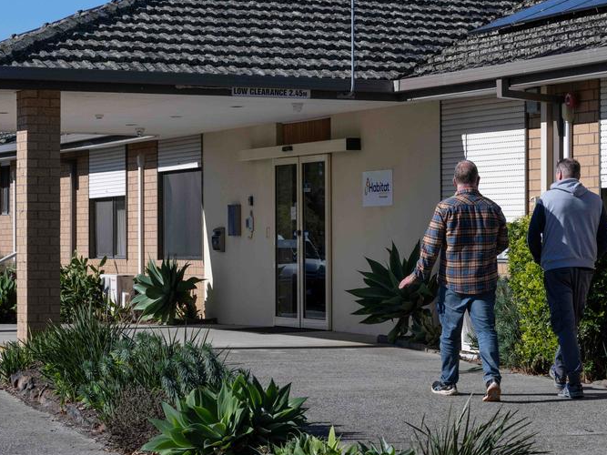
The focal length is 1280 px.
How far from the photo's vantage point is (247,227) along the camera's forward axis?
18927 mm

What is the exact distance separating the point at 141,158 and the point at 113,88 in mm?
8336

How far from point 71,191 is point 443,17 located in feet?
31.8

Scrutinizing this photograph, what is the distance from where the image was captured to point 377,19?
56.2 ft

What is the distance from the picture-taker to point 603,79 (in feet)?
43.0

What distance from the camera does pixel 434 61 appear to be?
1546cm

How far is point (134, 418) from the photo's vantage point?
8945 mm

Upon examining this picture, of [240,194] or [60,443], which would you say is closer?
[60,443]

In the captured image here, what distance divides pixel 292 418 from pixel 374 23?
375 inches

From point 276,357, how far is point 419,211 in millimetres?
3066

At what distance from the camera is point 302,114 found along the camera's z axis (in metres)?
16.9

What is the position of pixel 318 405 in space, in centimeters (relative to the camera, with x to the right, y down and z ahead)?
(12, 140, 1004)

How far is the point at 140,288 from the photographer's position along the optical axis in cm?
1920

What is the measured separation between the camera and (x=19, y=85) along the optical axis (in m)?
13.1

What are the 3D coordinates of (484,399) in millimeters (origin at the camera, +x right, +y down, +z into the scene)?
(1426, 1358, 10083)

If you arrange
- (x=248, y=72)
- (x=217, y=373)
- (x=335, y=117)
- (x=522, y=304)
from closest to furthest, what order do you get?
(x=217, y=373) → (x=522, y=304) → (x=248, y=72) → (x=335, y=117)

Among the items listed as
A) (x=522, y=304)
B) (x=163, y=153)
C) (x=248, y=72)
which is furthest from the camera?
(x=163, y=153)

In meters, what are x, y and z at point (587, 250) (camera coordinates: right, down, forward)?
(2.27, 0.19, 10.27)

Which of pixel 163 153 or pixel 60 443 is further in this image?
pixel 163 153

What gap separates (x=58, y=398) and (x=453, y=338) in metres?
3.33

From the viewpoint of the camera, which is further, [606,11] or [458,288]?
[606,11]

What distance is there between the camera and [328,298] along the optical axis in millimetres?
17124

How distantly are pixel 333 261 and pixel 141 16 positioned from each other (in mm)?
4195
